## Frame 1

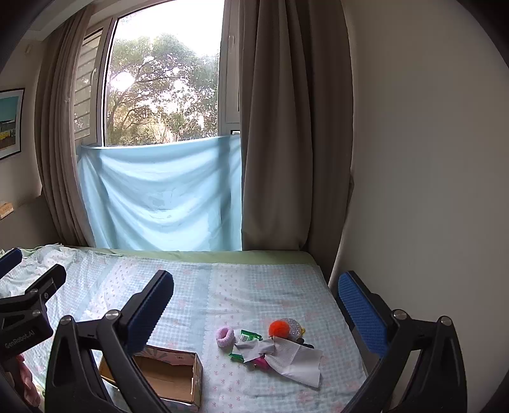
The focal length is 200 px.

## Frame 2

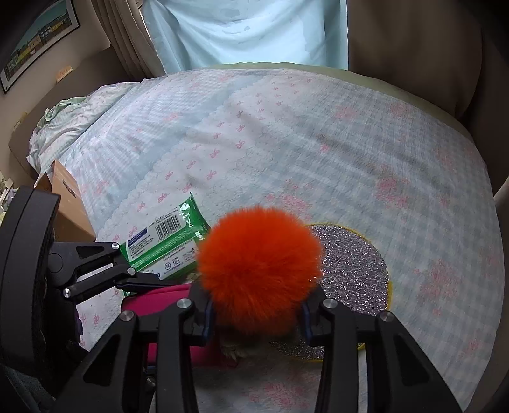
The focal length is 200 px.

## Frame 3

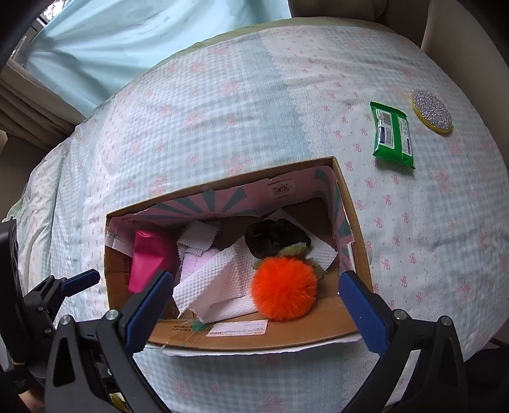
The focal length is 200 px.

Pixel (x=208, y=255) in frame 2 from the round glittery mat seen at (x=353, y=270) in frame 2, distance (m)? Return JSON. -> {"answer_m": 0.101}
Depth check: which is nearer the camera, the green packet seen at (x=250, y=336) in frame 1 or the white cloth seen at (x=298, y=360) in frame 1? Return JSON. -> {"answer": "white cloth"}
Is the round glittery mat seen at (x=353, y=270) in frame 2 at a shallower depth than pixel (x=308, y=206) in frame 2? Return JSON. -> {"answer": true}
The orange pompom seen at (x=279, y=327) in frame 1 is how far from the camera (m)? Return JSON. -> {"answer_m": 0.565}
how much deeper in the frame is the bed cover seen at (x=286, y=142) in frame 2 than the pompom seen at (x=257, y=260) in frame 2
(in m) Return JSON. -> {"answer_m": 0.153}
